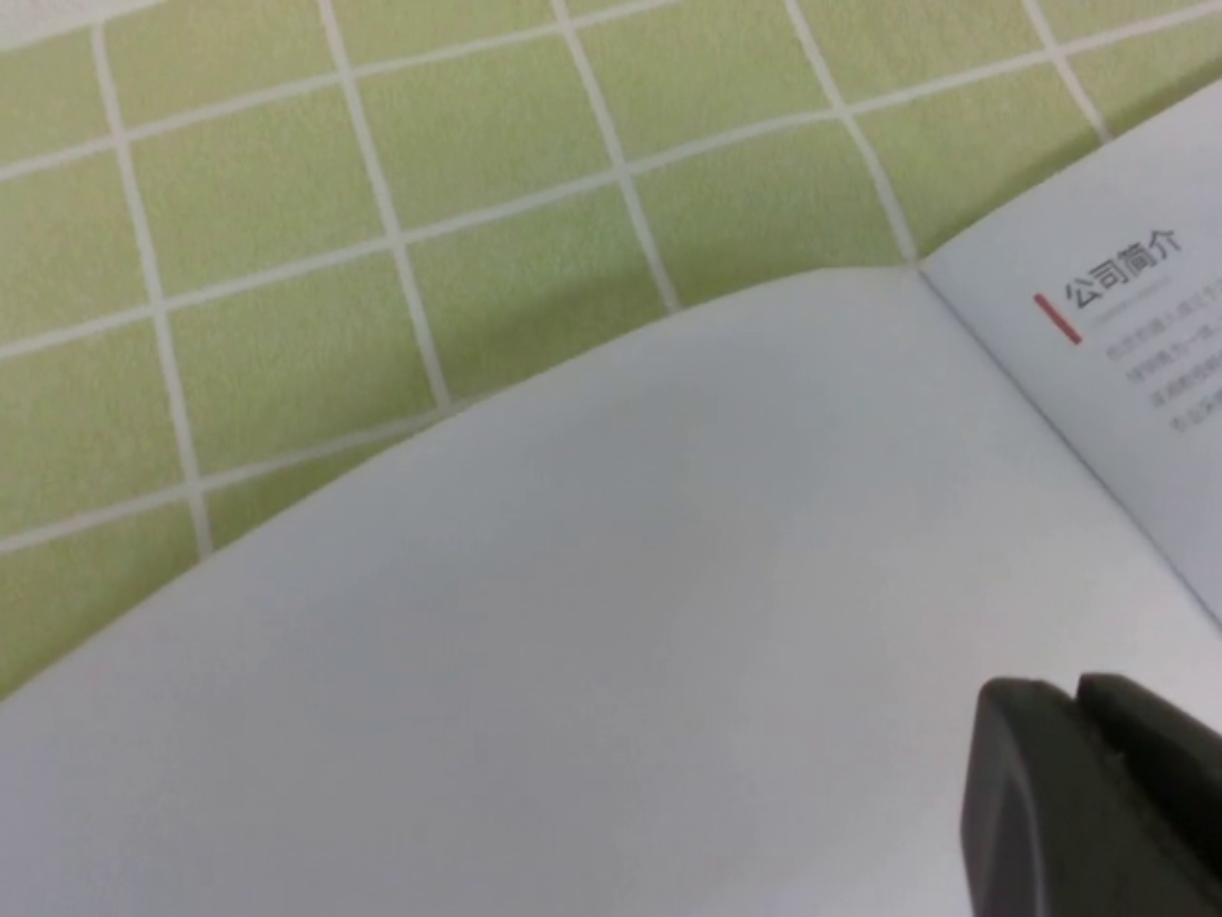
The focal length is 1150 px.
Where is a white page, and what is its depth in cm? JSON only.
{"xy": [638, 644], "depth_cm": 23.5}
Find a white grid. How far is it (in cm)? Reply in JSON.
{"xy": [193, 488], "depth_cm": 25.4}
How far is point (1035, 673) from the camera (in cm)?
22.8
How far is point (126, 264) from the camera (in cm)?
27.9
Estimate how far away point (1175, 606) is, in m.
0.23
